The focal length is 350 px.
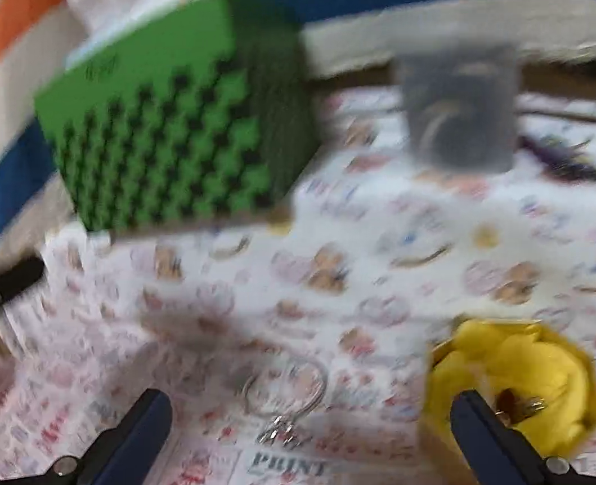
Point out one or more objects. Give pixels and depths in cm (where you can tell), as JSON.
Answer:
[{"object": "yellow box", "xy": [512, 393], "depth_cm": 17.5}, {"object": "bracelet", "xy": [284, 393]}]

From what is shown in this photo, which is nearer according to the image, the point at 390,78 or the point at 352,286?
the point at 352,286

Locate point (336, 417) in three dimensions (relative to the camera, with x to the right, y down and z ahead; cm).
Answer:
(2.6, 12.1, 21.7)

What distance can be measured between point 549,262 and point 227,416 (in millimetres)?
254

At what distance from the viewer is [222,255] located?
249 mm

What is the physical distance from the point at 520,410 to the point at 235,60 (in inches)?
10.19

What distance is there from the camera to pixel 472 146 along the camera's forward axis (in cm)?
18.4

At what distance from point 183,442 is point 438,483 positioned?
0.182 metres

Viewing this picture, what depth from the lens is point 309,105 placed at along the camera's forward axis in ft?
0.904

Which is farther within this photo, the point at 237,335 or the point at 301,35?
the point at 237,335

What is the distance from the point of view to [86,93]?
0.591 ft

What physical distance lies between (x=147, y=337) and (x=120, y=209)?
0.568 ft

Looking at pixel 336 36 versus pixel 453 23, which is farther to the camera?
pixel 336 36

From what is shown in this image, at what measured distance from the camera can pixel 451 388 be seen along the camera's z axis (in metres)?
0.185

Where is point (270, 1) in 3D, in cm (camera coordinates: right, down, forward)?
(-2.1, -17.1, 19.9)

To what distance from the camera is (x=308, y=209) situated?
214 mm

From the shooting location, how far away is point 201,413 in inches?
9.43

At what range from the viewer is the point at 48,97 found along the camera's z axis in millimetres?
187
